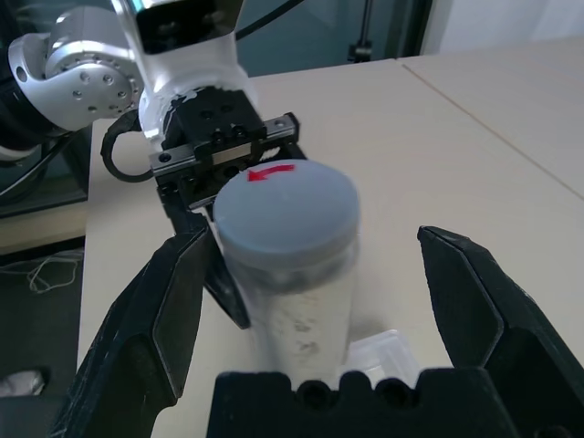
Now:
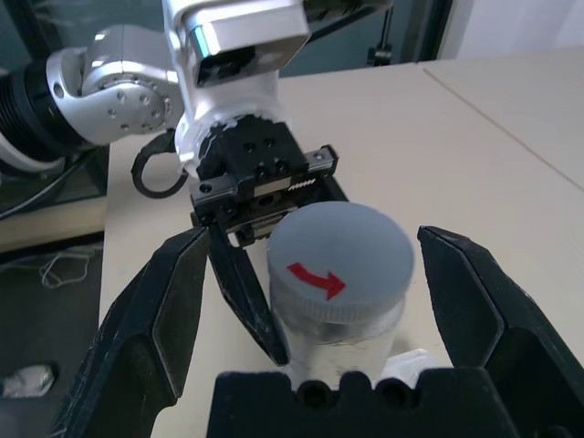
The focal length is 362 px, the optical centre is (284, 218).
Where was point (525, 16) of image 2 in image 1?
[504, 11]
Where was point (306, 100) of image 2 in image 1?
[286, 96]
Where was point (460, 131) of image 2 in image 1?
[437, 122]
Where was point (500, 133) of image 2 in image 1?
[476, 123]
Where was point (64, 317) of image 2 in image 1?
[53, 321]
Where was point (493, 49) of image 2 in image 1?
[474, 44]
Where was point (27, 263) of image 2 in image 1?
[15, 268]
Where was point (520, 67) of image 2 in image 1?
[497, 60]
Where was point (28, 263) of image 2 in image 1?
[16, 268]
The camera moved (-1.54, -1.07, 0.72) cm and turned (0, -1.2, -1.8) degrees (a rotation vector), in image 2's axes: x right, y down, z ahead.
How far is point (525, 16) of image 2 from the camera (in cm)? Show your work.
Match in image 1: (504, 11)
Lens distortion: small
With the camera's turn undone = (504, 11) rotated by (0, 1.2, 1.8) degrees = (521, 15)
Parallax in x = 521 − 525 = -4 px, too small to triangulate
Depth by eye ≈ 157.1 cm
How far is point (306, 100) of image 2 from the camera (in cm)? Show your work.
Match in image 1: (286, 96)
Lens distortion: small
With the camera's turn undone = (286, 96) rotated by (0, 1.2, 1.8) degrees = (297, 96)
Parallax in x = 297 − 306 = -9 px, too small to triangulate
Depth by eye ≈ 68.6 cm
